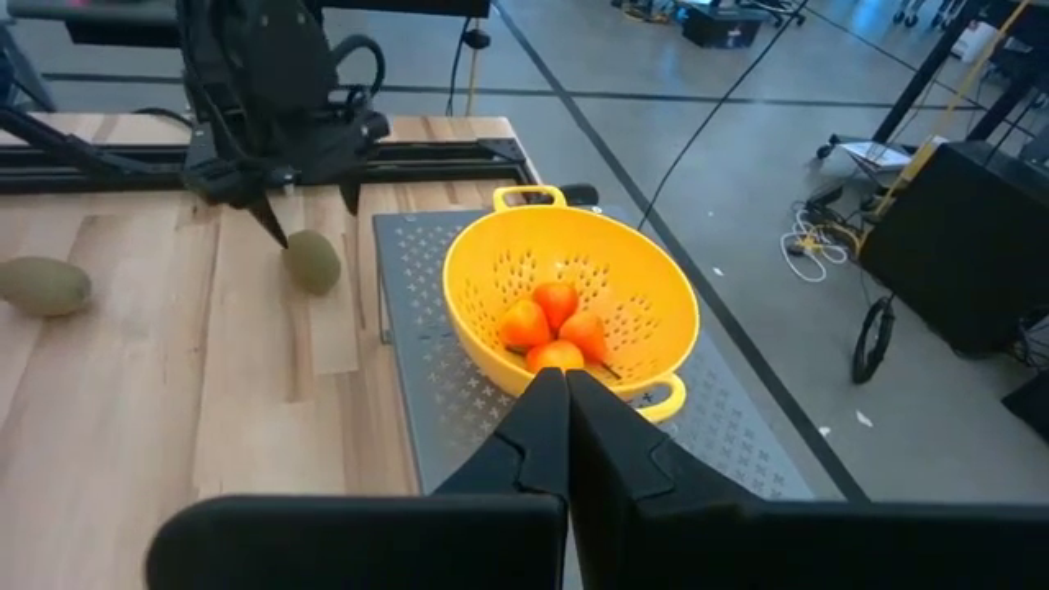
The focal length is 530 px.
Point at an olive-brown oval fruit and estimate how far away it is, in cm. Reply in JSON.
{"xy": [45, 285], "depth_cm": 47.2}
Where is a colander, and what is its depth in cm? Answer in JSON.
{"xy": [533, 245], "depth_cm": 37.5}
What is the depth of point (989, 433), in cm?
174.8
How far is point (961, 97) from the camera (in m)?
3.566
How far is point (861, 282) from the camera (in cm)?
223.0
